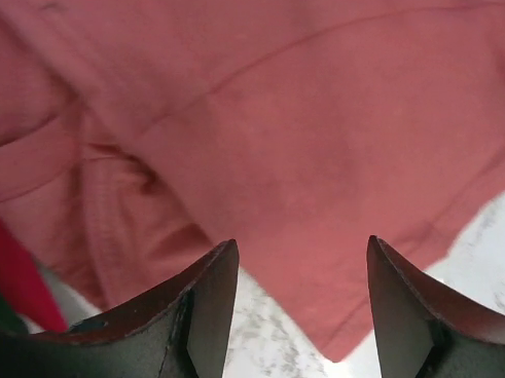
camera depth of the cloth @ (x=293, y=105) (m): 0.20
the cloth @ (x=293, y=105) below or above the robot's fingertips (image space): above
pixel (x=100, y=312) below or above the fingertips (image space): below
